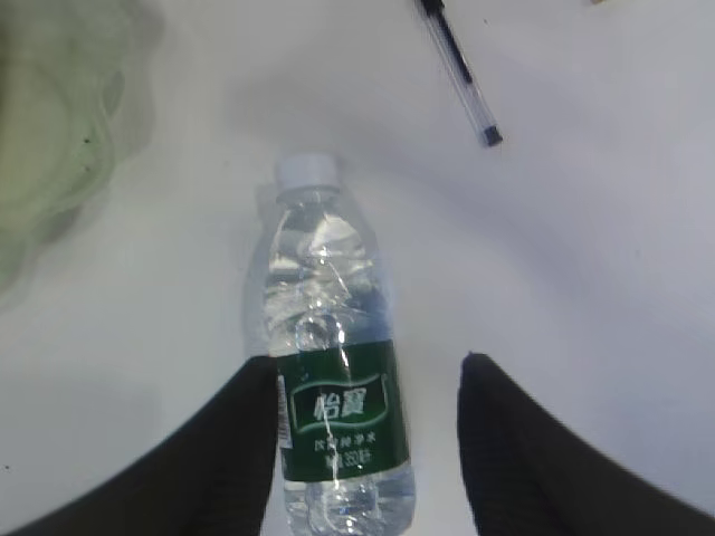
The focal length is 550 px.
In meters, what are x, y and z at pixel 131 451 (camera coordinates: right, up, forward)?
(-0.123, -0.110, 0.300)

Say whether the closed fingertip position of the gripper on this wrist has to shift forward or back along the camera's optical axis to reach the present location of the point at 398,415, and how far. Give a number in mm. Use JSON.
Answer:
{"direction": "forward", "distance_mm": 129}

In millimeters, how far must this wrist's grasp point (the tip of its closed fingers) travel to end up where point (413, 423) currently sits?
178

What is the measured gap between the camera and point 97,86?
0.324 meters

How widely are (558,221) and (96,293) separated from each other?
259 mm

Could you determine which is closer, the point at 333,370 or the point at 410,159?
the point at 333,370

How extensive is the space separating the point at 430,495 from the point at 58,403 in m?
0.209

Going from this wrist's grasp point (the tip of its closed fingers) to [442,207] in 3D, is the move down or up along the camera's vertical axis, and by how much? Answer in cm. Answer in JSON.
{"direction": "up", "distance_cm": 5.9}

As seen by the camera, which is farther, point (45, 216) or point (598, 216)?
point (45, 216)

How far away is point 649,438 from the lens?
27.5 centimetres

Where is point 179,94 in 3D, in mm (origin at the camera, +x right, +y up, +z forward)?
(-105, 91, 325)

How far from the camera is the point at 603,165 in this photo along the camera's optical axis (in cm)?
29.5

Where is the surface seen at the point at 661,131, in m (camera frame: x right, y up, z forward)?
(0.162, 0.063, 0.295)

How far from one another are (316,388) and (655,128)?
0.732 ft

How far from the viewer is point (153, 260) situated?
313 millimetres

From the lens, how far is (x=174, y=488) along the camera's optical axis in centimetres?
7.1

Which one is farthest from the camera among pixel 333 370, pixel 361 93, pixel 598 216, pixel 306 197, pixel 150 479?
pixel 361 93

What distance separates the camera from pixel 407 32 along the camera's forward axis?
316mm

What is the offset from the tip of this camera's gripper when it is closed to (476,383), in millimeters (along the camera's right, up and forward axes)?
(19, 10, -18)

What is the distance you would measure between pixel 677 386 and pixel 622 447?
41 mm

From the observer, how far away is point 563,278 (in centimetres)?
28.9

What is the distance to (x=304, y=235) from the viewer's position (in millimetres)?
263

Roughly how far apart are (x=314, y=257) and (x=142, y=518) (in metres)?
0.196

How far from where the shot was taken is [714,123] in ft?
0.960

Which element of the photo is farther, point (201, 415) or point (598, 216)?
point (598, 216)

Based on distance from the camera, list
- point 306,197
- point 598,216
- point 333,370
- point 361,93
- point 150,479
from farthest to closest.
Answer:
point 361,93, point 598,216, point 306,197, point 333,370, point 150,479

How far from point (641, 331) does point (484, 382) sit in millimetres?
218
